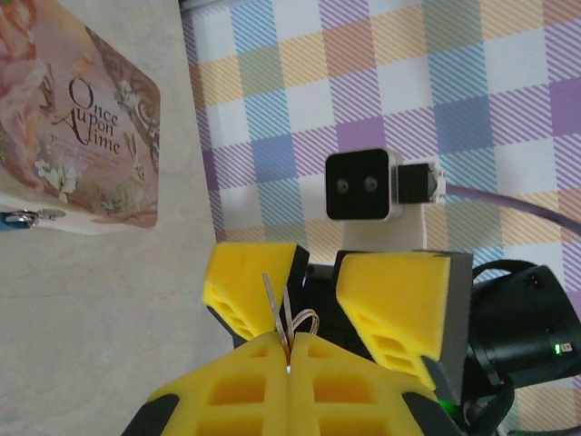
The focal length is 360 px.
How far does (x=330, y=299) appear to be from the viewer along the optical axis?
20.1 centimetres

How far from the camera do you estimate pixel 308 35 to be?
26.56 inches

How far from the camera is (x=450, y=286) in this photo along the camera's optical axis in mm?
115

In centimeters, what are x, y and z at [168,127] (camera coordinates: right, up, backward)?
(-19.3, 15.1, -58.7)

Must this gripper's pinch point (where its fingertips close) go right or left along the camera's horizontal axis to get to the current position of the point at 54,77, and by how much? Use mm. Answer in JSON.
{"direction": "left", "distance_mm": 191}

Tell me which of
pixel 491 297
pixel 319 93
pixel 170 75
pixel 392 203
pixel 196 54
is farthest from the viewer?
pixel 196 54

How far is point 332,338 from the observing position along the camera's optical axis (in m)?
0.188

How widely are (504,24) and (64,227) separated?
28.07 inches

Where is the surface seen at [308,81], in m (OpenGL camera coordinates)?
(0.044, 0.265, -0.685)

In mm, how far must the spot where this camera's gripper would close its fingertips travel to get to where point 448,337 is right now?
55

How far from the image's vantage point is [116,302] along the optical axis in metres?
0.436

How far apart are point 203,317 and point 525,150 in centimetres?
62.1

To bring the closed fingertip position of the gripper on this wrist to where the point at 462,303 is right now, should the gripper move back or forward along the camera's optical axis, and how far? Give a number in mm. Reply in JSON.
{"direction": "forward", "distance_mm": 33}

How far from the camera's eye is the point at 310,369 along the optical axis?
0.235 ft

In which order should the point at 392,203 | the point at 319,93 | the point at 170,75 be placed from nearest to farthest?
the point at 392,203, the point at 170,75, the point at 319,93

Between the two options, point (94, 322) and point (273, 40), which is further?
point (273, 40)

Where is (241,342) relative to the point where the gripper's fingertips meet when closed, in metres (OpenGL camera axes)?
(-0.024, -0.030, -0.096)

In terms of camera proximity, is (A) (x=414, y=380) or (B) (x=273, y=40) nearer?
(A) (x=414, y=380)

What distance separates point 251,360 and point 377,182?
145mm

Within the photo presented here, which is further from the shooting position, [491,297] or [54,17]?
[54,17]

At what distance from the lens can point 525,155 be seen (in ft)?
1.969

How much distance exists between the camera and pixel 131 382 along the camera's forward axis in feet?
1.456

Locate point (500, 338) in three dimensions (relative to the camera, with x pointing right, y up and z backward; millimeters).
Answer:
(129, -71, -211)

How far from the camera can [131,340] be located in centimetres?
45.2

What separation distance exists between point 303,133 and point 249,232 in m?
0.233

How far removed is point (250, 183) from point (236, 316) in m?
0.587

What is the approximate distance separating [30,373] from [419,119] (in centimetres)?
65.7
